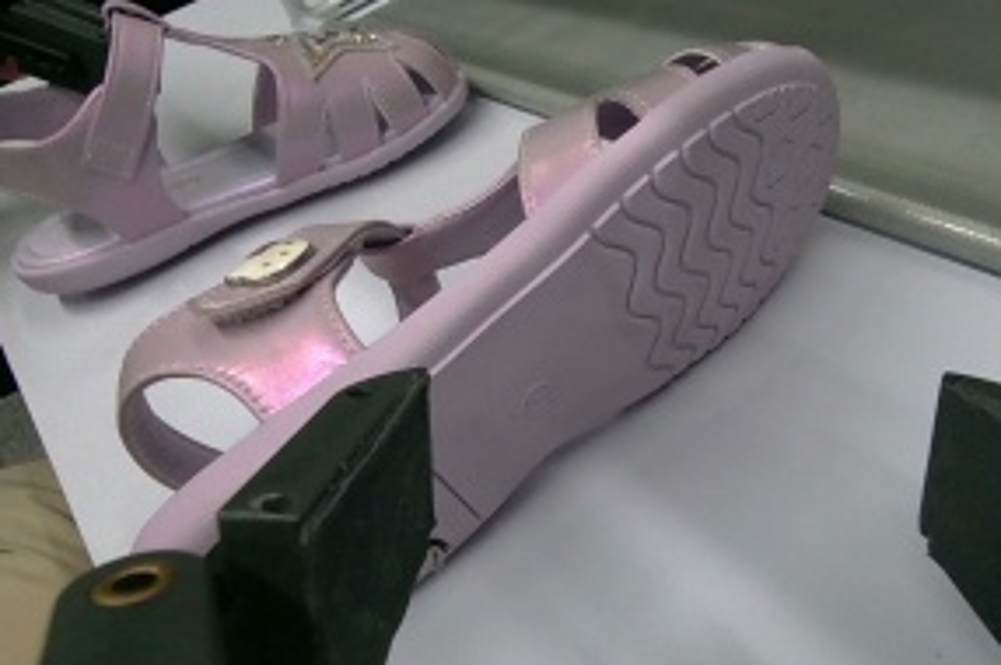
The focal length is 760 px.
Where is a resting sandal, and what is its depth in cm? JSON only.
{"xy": [362, 89], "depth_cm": 28.6}
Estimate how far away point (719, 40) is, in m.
0.31
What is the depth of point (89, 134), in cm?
24.8
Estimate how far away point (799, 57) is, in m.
0.15
